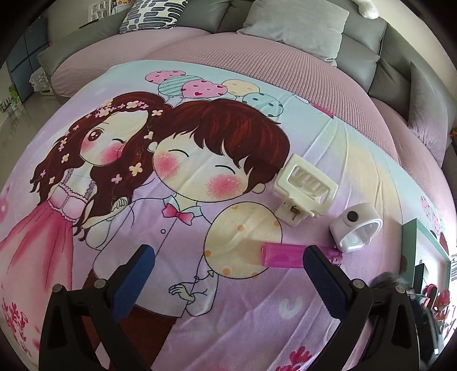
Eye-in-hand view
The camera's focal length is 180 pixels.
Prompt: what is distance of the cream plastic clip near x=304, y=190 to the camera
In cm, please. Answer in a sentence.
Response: In this image, the depth of the cream plastic clip near x=304, y=190 is roughly 14.1 cm.

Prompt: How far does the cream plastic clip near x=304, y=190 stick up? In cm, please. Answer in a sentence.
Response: As it sits, the cream plastic clip near x=304, y=190 is 2.9 cm tall.

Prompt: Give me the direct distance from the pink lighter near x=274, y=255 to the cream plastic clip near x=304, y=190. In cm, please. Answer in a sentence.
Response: Measured in 3D, the distance from the pink lighter near x=274, y=255 to the cream plastic clip near x=304, y=190 is 6.1 cm.

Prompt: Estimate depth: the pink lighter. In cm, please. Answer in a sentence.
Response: Looking through the camera, the pink lighter is about 12.5 cm away.

